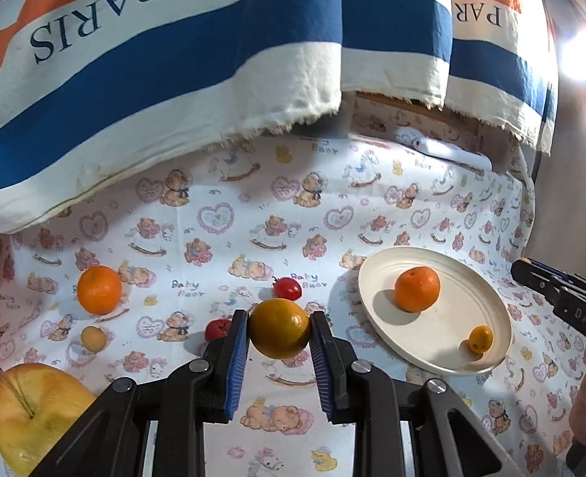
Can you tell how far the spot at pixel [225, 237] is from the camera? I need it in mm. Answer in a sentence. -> It's 255 mm away.
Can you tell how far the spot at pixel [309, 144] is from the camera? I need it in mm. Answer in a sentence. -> It's 243 mm away.
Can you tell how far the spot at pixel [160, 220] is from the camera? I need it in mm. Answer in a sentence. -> It's 229 mm away.
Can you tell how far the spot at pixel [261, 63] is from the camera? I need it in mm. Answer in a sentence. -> It's 124 mm away.
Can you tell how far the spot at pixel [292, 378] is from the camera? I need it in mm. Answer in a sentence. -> It's 175 mm away.
